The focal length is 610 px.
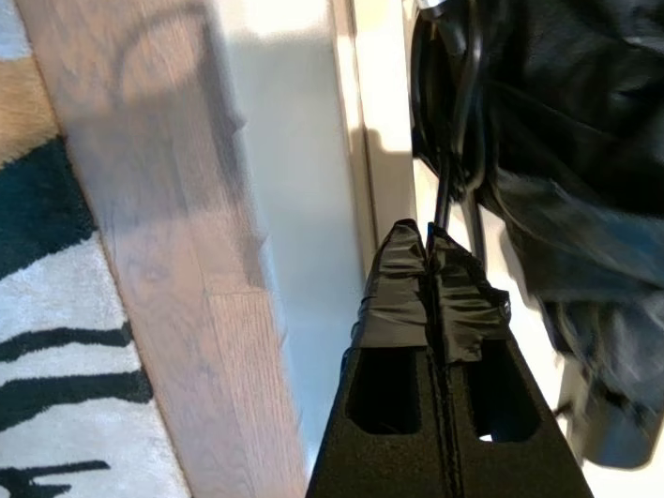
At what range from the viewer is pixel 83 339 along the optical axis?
0.610 metres

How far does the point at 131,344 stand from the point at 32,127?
0.223 m

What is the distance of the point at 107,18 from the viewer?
1.605 ft

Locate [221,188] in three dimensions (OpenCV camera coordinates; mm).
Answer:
(-97, -53, 543)

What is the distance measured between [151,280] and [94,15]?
0.764 feet

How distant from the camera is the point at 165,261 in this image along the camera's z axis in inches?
22.64

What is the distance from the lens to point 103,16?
19.23 inches

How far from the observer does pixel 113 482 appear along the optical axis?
27.22 inches

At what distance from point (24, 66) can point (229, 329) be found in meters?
0.286

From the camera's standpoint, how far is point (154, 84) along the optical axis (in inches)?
20.06

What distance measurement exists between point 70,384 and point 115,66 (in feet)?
1.087

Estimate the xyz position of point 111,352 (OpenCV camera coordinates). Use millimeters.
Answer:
(-223, 105, 617)

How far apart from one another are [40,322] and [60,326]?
0.061ft

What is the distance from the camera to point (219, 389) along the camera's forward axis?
635 mm

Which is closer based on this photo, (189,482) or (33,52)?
(33,52)

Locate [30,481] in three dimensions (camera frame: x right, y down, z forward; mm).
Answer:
(-345, 267, 692)

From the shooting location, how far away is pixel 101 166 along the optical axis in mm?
538

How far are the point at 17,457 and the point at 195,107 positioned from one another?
0.451m

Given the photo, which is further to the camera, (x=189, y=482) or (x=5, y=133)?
(x=189, y=482)

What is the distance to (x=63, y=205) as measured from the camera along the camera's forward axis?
55.1cm
